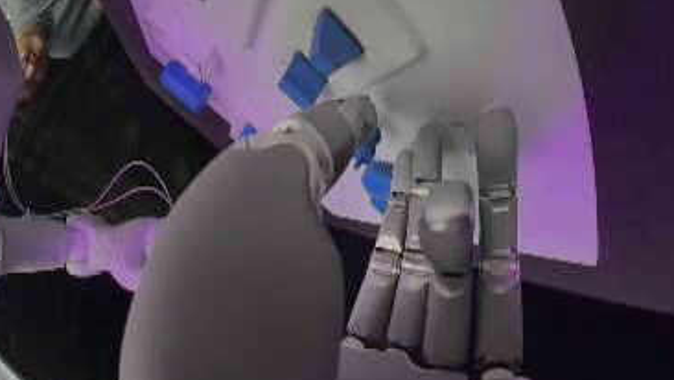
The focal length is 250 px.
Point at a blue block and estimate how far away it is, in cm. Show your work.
Position in the image: (332, 45)
Edge pixels: (315, 29), (345, 63)
Size in pixels = √((345 − 315)² + (63 − 29)²) = 45 px
Physical size ≈ 1.7 cm
Distance from the camera = focal length × physical size ÷ size in pixels = 250 × 1.7 ÷ 45 = 9.4 cm
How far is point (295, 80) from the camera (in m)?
0.125
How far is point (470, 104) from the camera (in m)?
0.100
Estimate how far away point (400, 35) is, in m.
0.086
